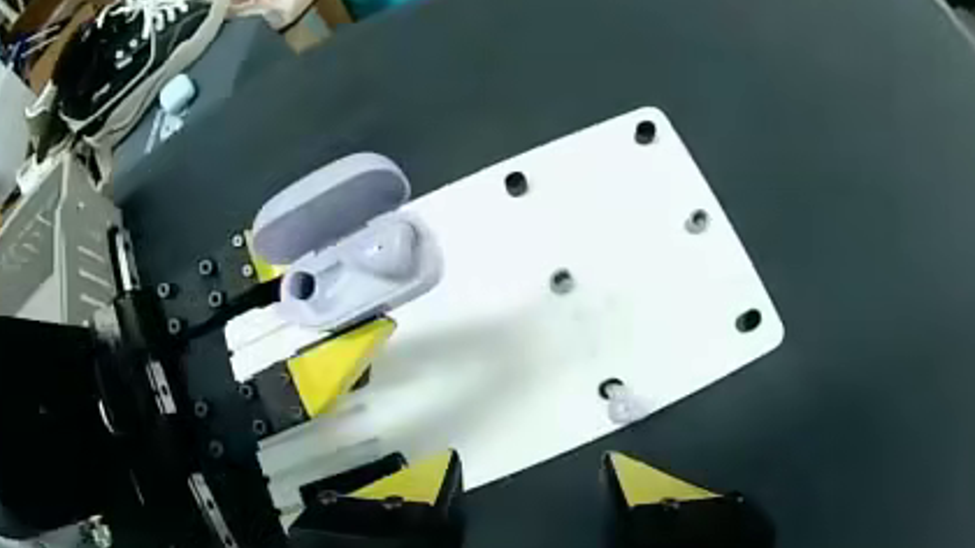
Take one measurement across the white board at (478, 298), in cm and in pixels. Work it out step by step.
True size: about 15.6 cm
Opposite edges: (433, 194), (548, 458)
Size in pixels = sqrt((548 - 433)^2 + (458 - 194)^2) = 288 px
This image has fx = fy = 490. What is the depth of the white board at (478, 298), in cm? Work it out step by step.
Distance = focal length * true size / size in pixels = 490 * 15.6 / 288 = 26.5 cm
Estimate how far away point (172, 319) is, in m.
0.134
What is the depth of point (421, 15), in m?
0.328
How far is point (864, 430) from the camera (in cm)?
22.5
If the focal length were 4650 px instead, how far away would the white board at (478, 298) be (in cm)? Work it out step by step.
Distance = focal length * true size / size in pixels = 4650 * 15.6 / 288 = 251.9 cm
